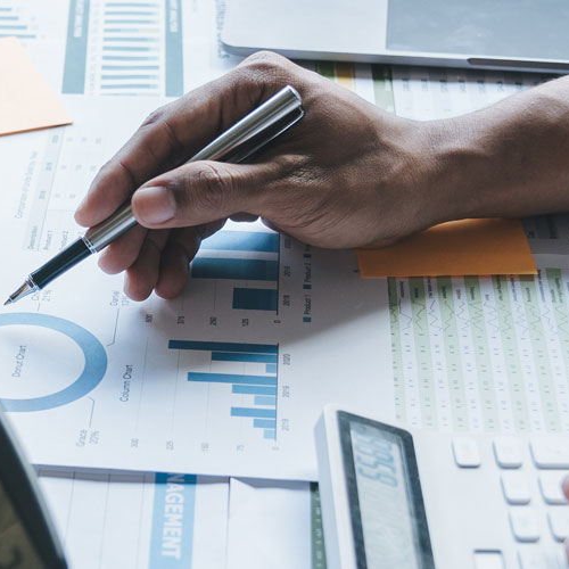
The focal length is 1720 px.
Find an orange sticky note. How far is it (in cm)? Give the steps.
Pixel: (455, 252)
Edge pixels: (362, 260), (527, 246)
Size in the image = sqrt((527 - 362)^2 + (260 - 246)^2) = 166 px
Physical size: about 6.6 cm
Distance = focal length * physical size / size in the image = 1720 * 6.6 / 166 = 68.4 cm
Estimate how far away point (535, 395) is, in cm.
60.5
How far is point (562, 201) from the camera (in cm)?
69.9
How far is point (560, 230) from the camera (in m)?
0.699
